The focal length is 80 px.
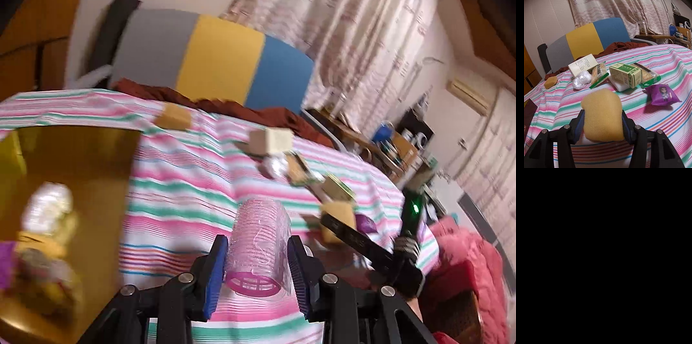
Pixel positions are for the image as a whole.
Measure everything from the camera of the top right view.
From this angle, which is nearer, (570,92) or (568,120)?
(568,120)

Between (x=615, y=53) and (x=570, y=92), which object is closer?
(x=570, y=92)

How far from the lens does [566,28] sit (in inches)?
33.88

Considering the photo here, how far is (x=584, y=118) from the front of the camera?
3.81 inches

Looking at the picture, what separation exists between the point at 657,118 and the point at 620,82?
0.105 metres

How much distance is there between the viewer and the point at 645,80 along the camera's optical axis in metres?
0.161

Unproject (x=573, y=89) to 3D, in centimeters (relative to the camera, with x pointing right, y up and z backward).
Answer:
(-10.8, -1.5, -23.3)

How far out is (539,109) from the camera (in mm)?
197

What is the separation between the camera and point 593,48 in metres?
0.857

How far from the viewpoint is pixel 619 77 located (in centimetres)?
16.7

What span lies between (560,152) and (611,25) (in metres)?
1.094

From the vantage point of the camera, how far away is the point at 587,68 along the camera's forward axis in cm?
25.8

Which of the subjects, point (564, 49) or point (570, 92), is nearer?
point (570, 92)

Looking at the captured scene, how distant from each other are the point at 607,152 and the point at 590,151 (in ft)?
0.084

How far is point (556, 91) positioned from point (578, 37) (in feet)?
2.663

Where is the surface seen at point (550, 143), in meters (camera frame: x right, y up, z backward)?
(-0.056, -0.057, -0.045)

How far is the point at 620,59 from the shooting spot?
1.117ft
